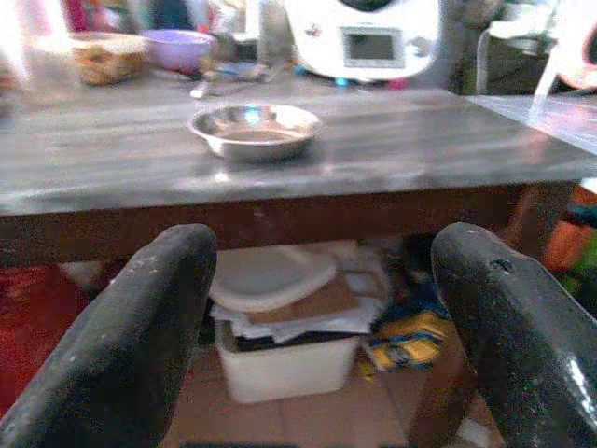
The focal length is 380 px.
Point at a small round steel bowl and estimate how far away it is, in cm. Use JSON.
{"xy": [254, 129], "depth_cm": 43.8}
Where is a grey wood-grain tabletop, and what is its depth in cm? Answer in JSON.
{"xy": [392, 150], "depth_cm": 41.1}
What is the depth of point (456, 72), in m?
0.92
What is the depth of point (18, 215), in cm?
29.2
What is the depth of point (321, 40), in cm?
67.5
